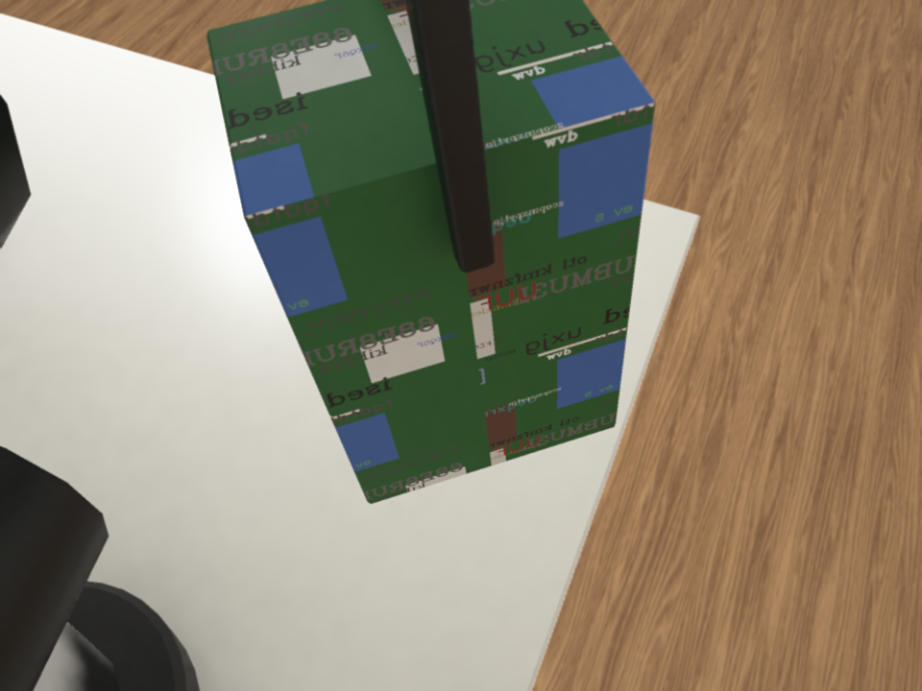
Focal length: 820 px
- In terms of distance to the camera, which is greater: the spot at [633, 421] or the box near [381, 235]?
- The spot at [633, 421]
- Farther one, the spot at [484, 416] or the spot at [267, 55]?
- The spot at [484, 416]
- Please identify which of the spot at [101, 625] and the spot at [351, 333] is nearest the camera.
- The spot at [351, 333]
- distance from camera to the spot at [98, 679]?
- 33.6 cm
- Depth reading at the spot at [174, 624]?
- 41.4 cm
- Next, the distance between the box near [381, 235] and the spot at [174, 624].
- 32.7 cm
